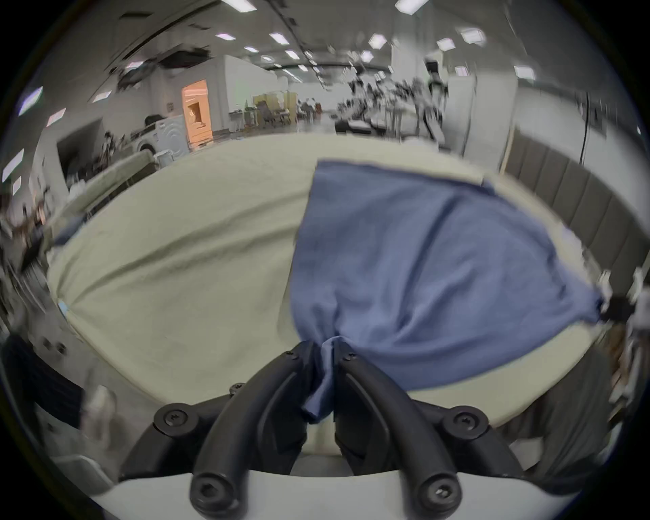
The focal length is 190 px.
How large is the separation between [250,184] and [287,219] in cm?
18.5

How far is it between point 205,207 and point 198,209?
0.051ft

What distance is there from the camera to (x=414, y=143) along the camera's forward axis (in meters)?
2.05

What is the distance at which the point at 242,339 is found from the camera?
155 millimetres

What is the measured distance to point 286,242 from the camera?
0.24 meters

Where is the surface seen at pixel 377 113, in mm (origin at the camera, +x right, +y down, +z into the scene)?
(1360, -3797, 3892)

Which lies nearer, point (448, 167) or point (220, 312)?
point (220, 312)

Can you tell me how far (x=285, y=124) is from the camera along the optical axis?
18.808ft

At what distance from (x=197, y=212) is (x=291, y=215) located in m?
0.18

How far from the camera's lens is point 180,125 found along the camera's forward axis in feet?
5.40

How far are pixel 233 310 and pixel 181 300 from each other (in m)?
0.07

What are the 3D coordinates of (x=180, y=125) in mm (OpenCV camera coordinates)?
(-1936, -1818, 1658)

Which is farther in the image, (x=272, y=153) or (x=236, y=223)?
(x=272, y=153)

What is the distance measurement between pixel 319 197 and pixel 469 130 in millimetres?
3732

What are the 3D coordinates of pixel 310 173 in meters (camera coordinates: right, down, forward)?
(-0.034, -0.206, 0.419)

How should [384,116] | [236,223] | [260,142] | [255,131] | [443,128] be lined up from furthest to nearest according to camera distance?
[255,131] → [384,116] → [443,128] → [260,142] → [236,223]

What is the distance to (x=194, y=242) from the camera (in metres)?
0.23

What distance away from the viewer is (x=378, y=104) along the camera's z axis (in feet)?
11.83

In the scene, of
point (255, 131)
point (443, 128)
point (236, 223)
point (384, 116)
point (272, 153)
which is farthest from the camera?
point (255, 131)

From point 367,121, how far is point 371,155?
4616 mm

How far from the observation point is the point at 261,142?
780mm

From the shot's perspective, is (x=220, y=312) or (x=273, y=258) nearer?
(x=220, y=312)

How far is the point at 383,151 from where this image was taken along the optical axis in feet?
2.23
